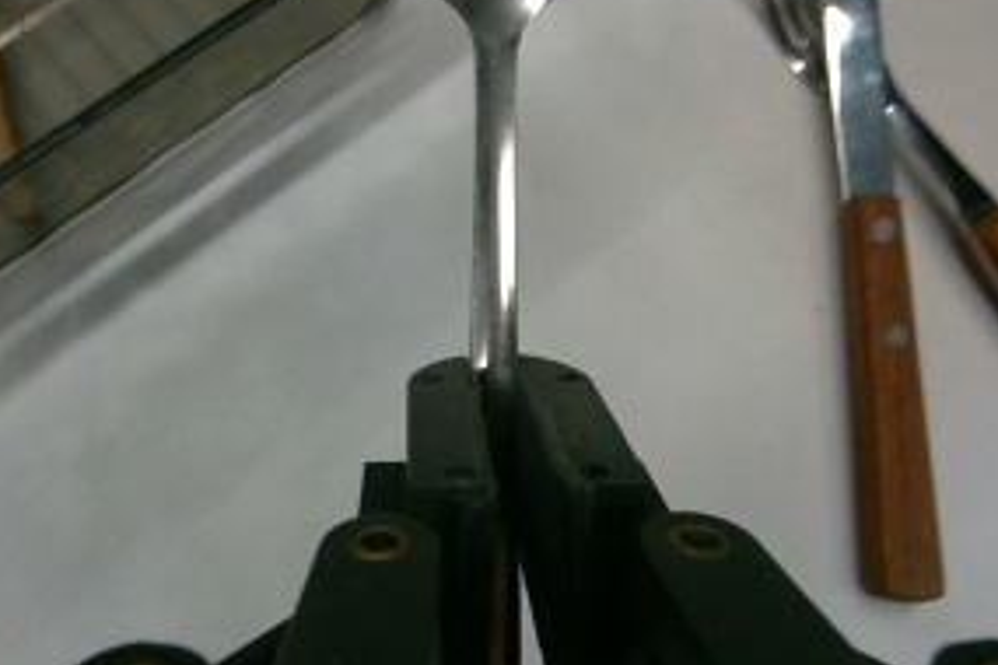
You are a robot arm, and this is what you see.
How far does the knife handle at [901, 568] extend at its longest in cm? 9.8 centimetres
